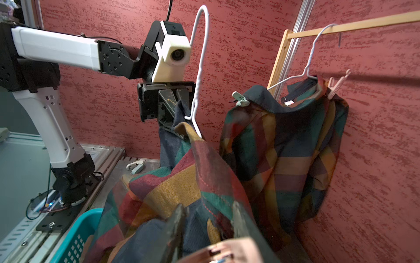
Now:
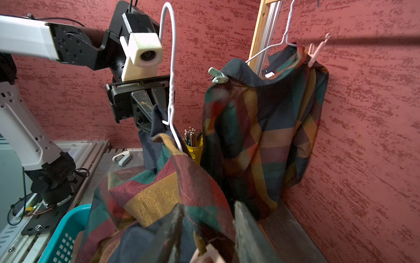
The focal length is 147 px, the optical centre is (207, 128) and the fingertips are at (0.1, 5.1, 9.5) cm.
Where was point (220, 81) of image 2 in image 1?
[242, 104]
